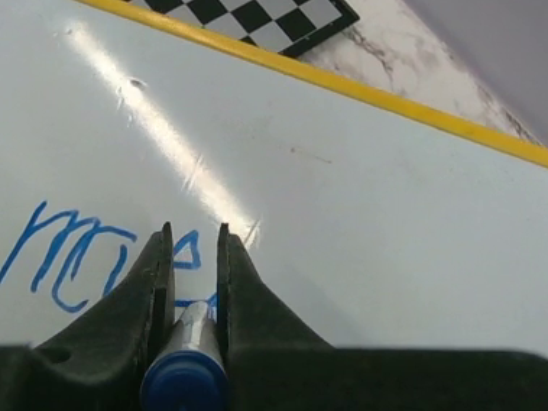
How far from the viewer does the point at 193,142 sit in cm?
20.3

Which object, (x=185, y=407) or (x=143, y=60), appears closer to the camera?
(x=185, y=407)

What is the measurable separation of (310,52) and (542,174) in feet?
1.567

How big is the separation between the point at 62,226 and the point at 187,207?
0.153 feet

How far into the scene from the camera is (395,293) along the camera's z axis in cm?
19.1

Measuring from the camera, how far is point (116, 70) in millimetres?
209

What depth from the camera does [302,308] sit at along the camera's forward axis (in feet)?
0.637

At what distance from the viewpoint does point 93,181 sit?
204 millimetres

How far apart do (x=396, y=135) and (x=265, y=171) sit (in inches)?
1.87

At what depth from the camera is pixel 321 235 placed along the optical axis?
0.640ft

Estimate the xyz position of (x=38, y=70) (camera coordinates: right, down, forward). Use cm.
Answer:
(-9.3, -5.3, 21.3)

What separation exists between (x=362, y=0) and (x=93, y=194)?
1.850 ft

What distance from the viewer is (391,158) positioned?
0.199 meters

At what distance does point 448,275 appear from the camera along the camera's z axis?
0.627 ft

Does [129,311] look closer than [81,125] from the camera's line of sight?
Yes

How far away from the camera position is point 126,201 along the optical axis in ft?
0.662

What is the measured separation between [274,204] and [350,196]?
2.6cm

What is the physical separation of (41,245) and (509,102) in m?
0.596

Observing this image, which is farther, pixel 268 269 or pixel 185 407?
pixel 268 269

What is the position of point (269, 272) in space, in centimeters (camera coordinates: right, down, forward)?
(-0.2, 2.3, 19.7)

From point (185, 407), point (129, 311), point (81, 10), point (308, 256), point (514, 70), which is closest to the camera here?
point (185, 407)

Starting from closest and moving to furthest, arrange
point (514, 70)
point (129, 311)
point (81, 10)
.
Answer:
point (129, 311), point (81, 10), point (514, 70)

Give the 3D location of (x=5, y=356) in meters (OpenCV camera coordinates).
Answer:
(-0.017, 0.009, 0.034)
